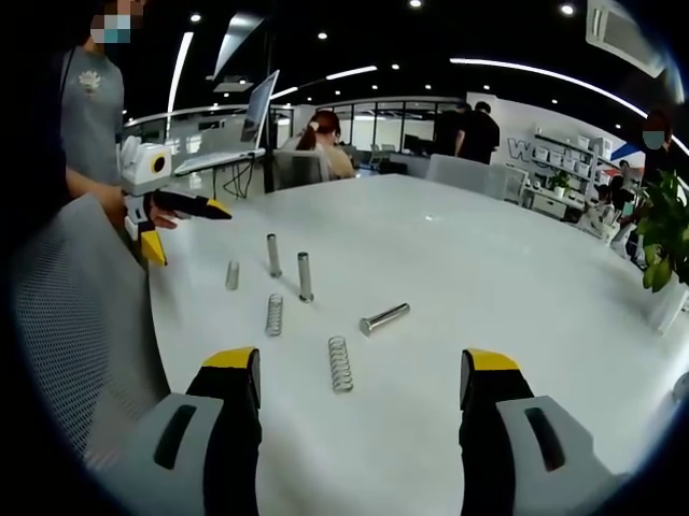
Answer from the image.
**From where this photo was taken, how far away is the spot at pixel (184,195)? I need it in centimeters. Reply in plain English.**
As far as I can tell, the spot at pixel (184,195) is 26.6 centimeters from the camera.

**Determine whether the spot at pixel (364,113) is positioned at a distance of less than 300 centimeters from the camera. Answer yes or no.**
no

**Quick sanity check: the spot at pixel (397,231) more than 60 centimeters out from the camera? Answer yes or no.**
no

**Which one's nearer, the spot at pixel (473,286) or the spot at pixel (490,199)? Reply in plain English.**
Between the spot at pixel (473,286) and the spot at pixel (490,199), the lens is nearest to the spot at pixel (473,286).

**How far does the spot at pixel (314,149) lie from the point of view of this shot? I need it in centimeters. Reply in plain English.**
From the viewpoint of this photo, the spot at pixel (314,149) is 119.4 centimeters away.

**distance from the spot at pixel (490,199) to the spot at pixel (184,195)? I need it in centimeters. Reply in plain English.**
A straight line from the spot at pixel (490,199) to the spot at pixel (184,195) would be 113.9 centimeters long.

